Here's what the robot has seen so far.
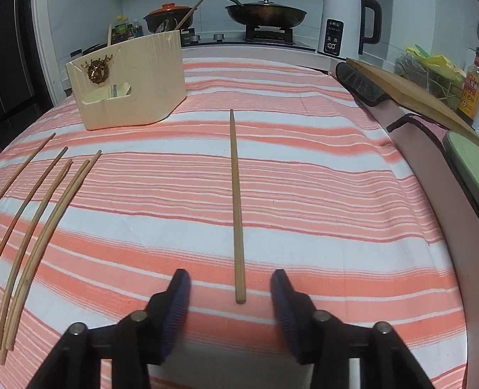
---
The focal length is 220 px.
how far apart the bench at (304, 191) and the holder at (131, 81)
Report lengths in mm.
243mm

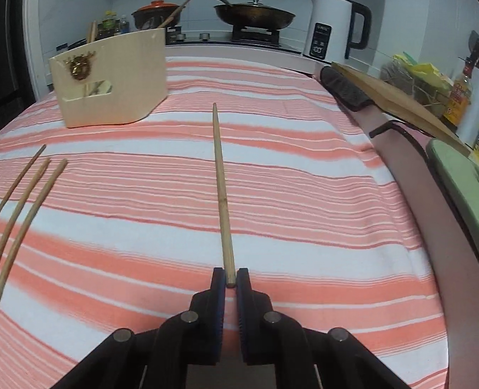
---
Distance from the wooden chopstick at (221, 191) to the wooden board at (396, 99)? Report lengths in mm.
300mm

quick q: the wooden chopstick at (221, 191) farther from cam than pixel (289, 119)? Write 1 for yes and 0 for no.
0

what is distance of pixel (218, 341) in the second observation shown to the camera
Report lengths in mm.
64mm

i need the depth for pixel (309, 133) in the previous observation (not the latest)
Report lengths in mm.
243mm

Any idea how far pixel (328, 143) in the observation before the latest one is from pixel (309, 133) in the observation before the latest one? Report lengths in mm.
28mm

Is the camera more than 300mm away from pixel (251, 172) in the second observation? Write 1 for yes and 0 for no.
0

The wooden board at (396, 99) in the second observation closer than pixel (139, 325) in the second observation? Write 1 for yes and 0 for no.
0

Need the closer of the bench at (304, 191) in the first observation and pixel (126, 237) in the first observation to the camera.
Pixel (126, 237) in the first observation

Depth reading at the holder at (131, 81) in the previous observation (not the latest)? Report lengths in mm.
226mm

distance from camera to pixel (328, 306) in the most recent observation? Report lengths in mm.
111mm

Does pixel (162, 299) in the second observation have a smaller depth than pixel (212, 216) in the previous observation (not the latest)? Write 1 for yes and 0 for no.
1

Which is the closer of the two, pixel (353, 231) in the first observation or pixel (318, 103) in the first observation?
Pixel (353, 231) in the first observation

